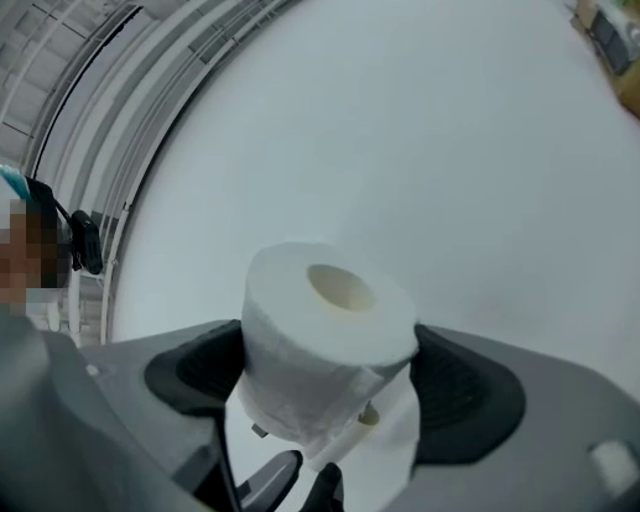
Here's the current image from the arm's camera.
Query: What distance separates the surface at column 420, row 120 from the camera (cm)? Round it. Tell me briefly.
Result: Depth: 25 cm.
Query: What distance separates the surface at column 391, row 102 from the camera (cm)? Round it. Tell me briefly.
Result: Depth: 28 cm.
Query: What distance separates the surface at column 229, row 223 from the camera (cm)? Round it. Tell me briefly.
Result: Depth: 42 cm.
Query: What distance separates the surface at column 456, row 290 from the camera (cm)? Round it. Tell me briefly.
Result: Depth: 21 cm.
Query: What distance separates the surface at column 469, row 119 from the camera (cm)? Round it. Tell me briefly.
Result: Depth: 21 cm.
